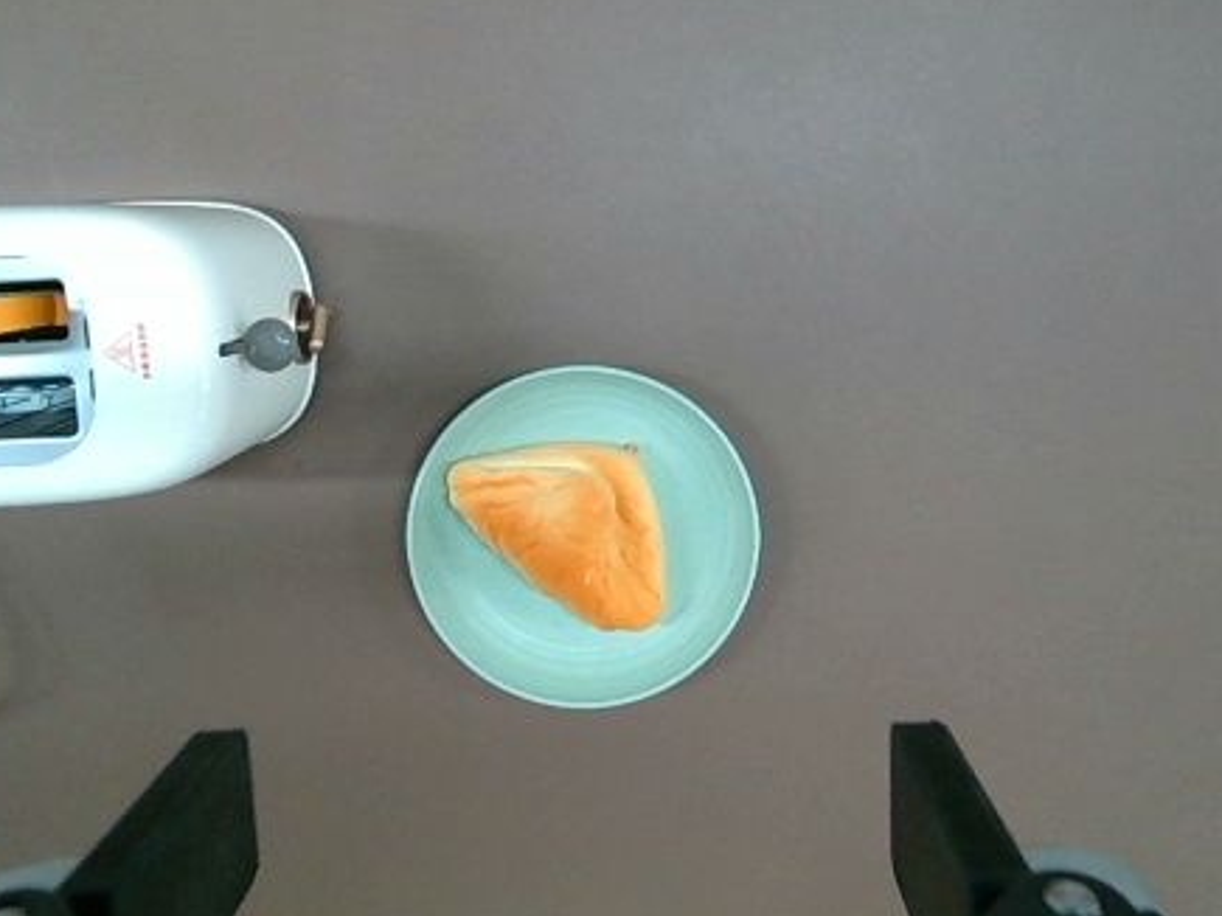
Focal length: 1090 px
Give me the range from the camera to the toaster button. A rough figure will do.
Maybe 49 centimeters.
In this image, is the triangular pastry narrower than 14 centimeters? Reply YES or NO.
YES
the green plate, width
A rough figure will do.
About 20 centimeters.
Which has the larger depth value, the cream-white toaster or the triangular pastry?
I'd go with the triangular pastry.
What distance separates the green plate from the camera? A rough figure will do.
The camera is 63 centimeters from the green plate.
